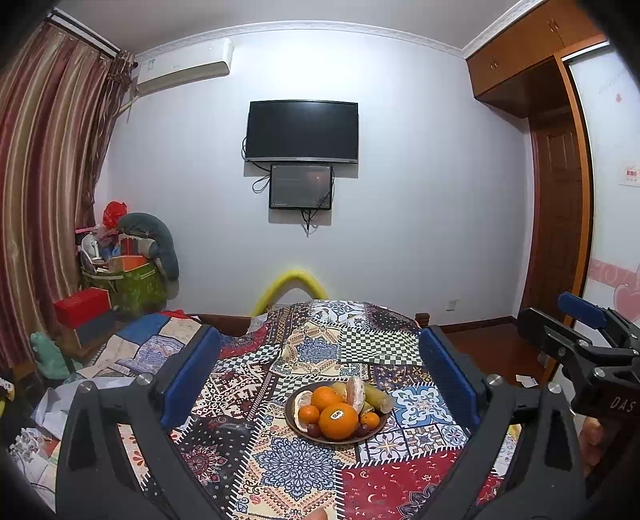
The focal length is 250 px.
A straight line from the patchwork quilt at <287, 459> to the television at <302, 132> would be 160 cm long.
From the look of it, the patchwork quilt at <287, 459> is 29 cm from the camera.
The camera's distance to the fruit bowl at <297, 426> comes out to 34 cm.
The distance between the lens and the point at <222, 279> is 164 cm.
